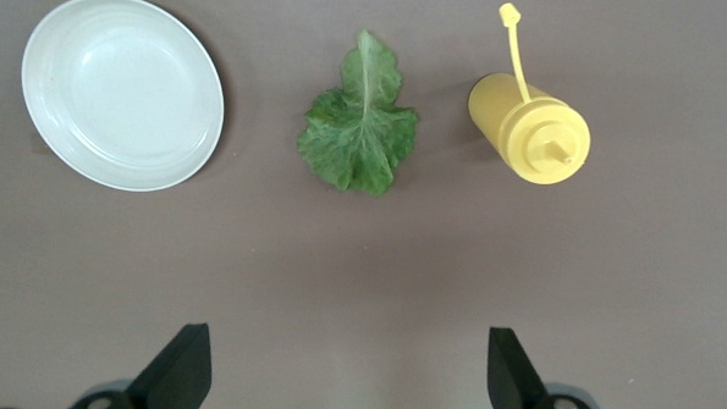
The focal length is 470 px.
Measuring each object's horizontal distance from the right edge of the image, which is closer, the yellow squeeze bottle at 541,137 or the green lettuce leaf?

the yellow squeeze bottle

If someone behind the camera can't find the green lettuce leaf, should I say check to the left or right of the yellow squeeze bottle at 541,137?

left

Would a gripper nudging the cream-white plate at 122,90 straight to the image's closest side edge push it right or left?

left

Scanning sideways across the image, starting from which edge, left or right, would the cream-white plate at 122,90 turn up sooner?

left

